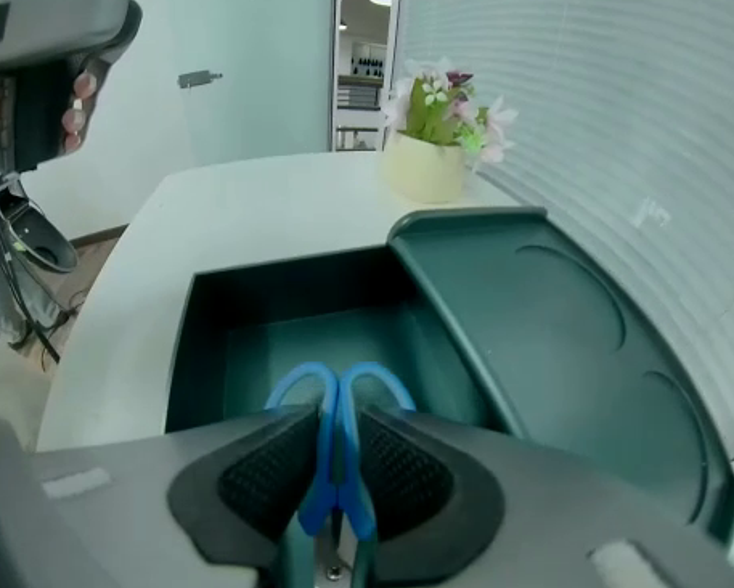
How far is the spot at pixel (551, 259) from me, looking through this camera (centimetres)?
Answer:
14.9 cm.
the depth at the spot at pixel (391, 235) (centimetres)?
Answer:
13.7 cm.
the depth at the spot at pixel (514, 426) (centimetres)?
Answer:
8.3 cm.
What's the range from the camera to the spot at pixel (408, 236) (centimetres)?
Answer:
14.1 cm.
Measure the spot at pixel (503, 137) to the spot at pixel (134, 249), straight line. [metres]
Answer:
0.480 m.
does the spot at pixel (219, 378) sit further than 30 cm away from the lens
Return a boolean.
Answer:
False
